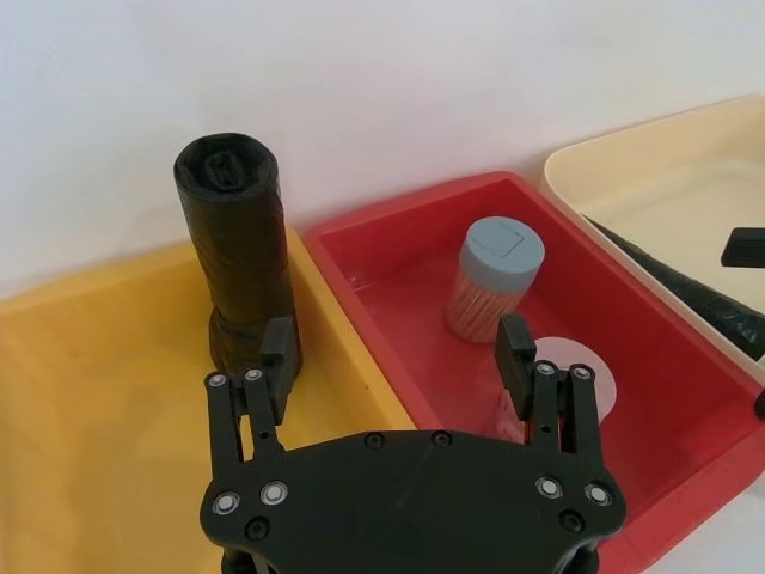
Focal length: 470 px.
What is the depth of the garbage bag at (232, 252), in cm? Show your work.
Actual size ≈ 4.0 cm
Endpoints: (198, 260), (286, 242)
Size in the image = √((286 - 198)² + (260 - 242)²) = 90 px
Distance from the camera = focal length · actual size / size in the image = 470 · 4.0 / 90 = 20.9 cm
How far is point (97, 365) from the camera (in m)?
0.299
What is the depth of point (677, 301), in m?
0.282
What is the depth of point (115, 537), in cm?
24.4
